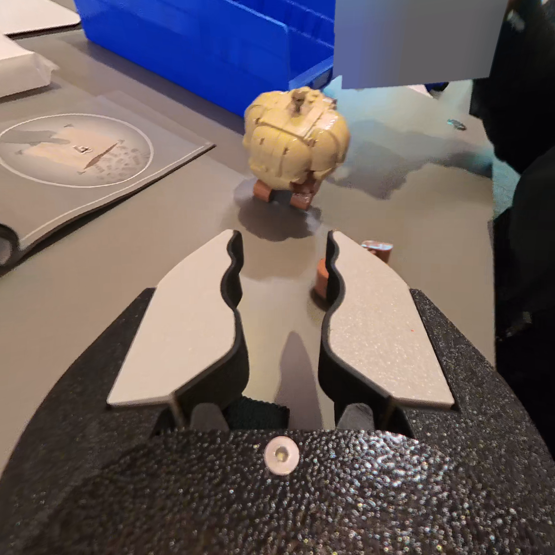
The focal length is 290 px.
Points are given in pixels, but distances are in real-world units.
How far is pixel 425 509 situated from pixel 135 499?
0.144 ft

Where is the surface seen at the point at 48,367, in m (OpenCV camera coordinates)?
(-0.116, 0.045, 0.154)

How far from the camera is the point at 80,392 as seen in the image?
65mm

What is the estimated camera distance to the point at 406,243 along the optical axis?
0.268 m

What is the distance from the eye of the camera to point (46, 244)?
0.625 feet

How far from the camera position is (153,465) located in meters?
0.050

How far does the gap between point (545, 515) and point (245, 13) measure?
13.40 inches

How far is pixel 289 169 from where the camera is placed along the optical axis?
7.59 inches

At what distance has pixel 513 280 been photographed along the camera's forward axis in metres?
0.249

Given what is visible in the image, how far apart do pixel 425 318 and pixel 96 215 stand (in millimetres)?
224

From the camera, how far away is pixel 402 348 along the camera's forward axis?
0.239 feet

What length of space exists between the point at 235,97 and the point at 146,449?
348 mm

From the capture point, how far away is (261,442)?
0.053 meters

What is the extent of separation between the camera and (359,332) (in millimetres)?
77

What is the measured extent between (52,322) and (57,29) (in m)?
0.413

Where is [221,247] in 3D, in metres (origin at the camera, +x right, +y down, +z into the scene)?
(-0.021, -0.012, 0.112)

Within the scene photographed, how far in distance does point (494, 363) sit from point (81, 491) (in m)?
0.255

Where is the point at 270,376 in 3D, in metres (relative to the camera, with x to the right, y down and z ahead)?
(-0.004, 0.058, 0.175)
